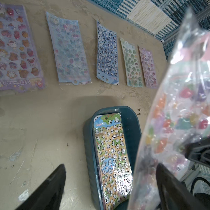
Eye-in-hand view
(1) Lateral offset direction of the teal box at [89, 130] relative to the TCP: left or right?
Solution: left
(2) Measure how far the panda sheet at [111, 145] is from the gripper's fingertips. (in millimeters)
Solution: about 245 millimetres
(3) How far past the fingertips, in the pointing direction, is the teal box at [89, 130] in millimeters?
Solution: about 154 millimetres
